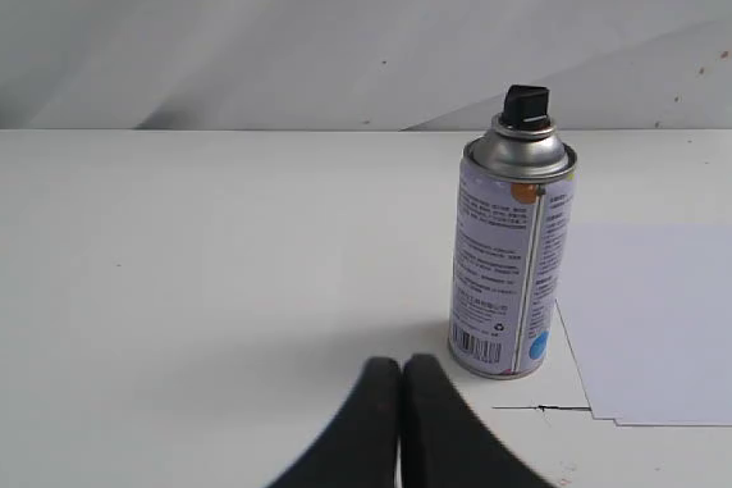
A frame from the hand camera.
> The spray can — real length? Use m.
About 0.165 meters.
> Is the breadth of the spray can smaller than 0.03 meters?
nope
> How far is the paper from where the picture was taken? Use m.
The depth is 0.416 meters.
> How much distance separates the camera from the spray can? Use m.
The depth is 0.321 meters.
